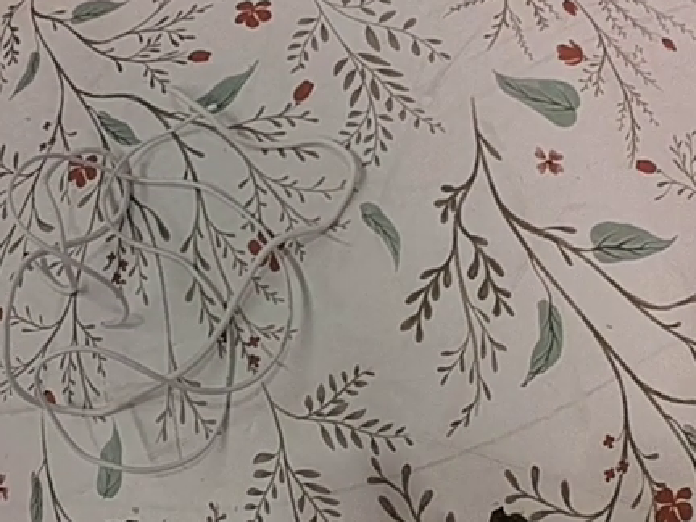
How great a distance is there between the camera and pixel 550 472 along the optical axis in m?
0.156

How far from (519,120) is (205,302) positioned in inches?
5.02

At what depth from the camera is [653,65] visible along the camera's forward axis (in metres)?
0.187

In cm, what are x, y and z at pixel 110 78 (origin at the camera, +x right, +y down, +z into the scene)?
(-10.1, -7.9, 21.2)

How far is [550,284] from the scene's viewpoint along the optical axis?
0.171 metres

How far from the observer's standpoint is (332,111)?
195 mm

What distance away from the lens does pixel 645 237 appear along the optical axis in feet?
0.562

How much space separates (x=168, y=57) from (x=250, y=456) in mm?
161

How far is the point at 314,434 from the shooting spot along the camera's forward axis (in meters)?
0.167

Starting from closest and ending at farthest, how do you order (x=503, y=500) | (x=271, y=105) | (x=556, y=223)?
1. (x=503, y=500)
2. (x=556, y=223)
3. (x=271, y=105)

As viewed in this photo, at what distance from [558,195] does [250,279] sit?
108 millimetres

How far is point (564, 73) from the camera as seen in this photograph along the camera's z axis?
190 millimetres

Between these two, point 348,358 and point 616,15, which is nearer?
point 348,358

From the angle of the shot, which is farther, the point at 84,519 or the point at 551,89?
the point at 551,89

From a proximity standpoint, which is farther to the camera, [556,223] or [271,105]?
[271,105]

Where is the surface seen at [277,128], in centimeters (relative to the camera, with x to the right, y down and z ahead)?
(-2.5, -4.9, 19.6)

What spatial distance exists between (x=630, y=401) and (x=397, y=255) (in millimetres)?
92

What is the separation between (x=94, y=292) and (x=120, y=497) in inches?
2.96

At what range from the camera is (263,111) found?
0.652 feet

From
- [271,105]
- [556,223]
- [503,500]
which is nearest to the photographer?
[503,500]

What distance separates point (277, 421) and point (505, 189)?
10.7 centimetres

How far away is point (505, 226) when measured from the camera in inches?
7.00

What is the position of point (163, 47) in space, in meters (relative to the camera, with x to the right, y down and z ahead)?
(-0.077, -0.092, 0.213)
